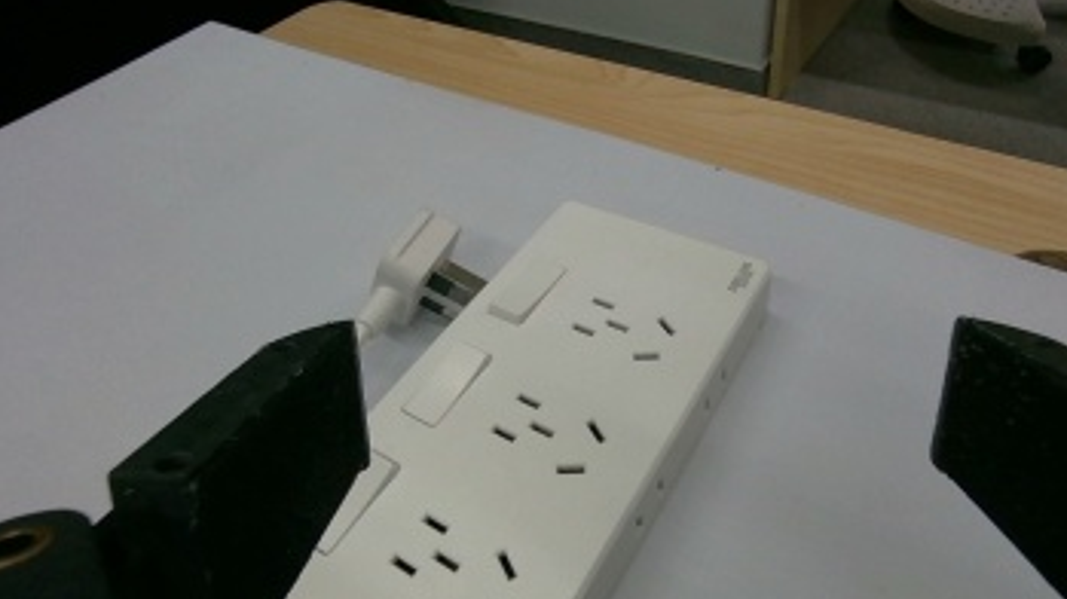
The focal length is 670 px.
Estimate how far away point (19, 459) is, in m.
0.232
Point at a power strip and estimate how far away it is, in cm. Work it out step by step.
Pixel: (536, 426)
Endpoints: (386, 398), (640, 538)
Apparent size = √((640 - 386)² + (538 - 398)²) = 290 px
Real size ≈ 8.7 cm
Depth = focal length · real size / apparent size = 670 · 8.7 / 290 = 20.1 cm
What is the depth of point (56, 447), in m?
0.235
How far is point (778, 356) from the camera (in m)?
0.234
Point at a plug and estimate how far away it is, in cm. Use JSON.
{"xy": [423, 282], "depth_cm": 23.8}
